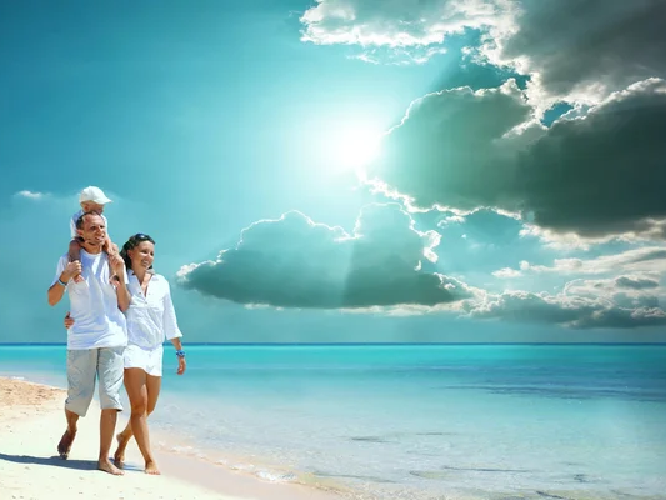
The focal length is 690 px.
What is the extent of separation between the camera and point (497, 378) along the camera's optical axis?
28.8 meters

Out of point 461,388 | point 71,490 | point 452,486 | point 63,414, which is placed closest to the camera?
point 71,490

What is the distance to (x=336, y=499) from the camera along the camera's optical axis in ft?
19.7

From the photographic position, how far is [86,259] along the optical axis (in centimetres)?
494

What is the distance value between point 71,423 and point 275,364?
141 ft

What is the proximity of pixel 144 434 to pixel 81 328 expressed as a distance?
0.96 m

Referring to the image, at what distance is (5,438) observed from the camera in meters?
6.55

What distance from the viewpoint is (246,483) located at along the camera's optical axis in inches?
253

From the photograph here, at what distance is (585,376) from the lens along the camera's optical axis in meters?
30.2

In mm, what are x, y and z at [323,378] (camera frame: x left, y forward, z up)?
(406, 27731, -5178)

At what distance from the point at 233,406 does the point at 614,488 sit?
867 centimetres

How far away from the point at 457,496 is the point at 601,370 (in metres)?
33.5

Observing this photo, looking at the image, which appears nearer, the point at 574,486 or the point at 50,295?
the point at 50,295

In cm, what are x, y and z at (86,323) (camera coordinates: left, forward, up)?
(178, 494, -53)

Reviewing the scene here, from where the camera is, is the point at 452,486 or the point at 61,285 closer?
the point at 61,285

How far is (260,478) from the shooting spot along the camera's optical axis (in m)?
6.75

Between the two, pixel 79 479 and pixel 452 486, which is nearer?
pixel 79 479

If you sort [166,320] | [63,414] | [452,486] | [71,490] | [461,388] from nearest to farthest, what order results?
[71,490]
[166,320]
[452,486]
[63,414]
[461,388]

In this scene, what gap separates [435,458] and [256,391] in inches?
450

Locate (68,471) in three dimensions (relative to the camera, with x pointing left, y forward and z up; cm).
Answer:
(192, 495, -161)

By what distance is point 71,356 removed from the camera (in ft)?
16.6

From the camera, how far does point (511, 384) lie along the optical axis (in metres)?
24.3

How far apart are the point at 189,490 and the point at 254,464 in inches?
94.2
